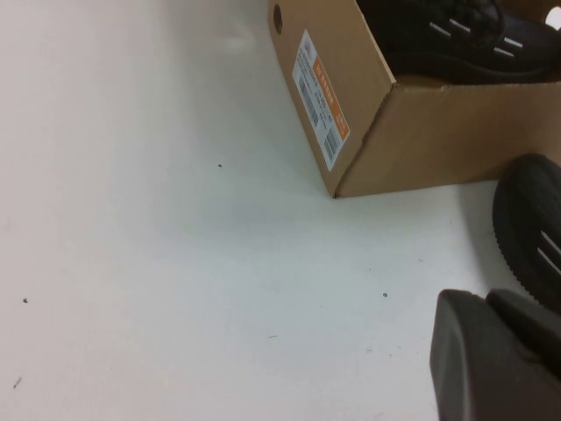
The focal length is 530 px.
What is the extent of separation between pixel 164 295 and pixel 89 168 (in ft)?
0.38

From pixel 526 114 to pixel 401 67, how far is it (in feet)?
0.47

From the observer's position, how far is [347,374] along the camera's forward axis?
0.35 metres

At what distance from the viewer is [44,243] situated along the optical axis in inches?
14.16

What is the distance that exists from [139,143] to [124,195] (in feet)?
0.17

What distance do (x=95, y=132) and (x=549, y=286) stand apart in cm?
36.3

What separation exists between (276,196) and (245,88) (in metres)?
0.12

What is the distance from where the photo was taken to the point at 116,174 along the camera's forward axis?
1.310ft

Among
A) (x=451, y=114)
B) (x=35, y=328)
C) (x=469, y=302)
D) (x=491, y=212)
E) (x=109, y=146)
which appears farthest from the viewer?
(x=491, y=212)

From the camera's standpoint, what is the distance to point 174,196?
0.40 m

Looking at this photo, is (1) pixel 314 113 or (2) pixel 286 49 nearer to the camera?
(1) pixel 314 113

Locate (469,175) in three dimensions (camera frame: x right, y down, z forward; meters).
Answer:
(0.164, -0.040, 0.458)

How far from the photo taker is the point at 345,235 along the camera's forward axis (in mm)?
414

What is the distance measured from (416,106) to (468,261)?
149 millimetres

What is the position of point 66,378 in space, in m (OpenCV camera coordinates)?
(-0.125, 0.093, 0.318)

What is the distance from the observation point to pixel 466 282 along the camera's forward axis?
415 millimetres

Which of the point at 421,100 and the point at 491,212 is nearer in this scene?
the point at 421,100

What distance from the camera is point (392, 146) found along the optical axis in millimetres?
377

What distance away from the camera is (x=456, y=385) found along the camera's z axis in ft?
0.24

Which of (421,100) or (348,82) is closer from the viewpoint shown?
(421,100)

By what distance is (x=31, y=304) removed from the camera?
0.34 metres

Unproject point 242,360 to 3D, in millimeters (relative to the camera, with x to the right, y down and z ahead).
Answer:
(-23, 90, 345)

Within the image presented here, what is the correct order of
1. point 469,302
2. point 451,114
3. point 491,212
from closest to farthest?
point 469,302 < point 451,114 < point 491,212
